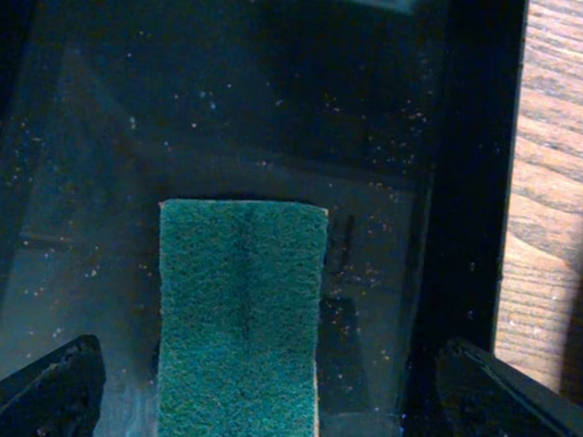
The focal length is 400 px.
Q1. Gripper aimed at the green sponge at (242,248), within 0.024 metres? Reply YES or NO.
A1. YES.

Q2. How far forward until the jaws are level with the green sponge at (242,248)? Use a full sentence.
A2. The forward offset of the green sponge at (242,248) from the gripper's fingertips along the approach axis is 4.5 centimetres.

